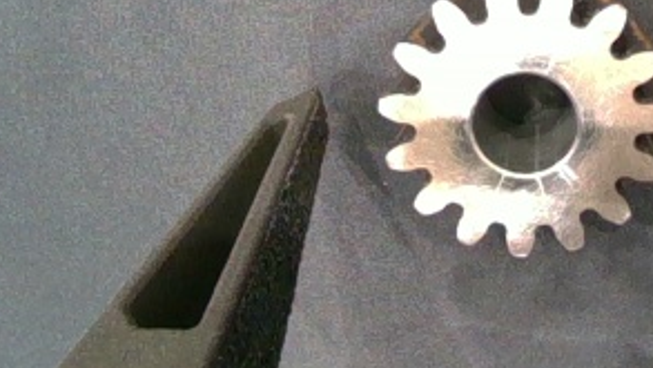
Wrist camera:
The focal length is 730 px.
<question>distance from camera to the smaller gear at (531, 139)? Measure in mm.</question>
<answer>Somewhere near 110 mm.</answer>
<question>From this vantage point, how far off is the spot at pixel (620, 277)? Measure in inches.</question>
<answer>About 5.0 in from the camera.</answer>
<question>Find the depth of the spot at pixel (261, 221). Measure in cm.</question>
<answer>Around 9.2 cm.</answer>
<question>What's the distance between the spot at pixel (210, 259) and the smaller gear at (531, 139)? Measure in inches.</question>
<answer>About 2.0 in, straight-line.</answer>
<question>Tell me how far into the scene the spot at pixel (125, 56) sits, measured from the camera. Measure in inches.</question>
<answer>Somewhere near 5.4 in.</answer>
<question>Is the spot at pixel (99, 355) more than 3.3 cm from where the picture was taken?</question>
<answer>Yes</answer>
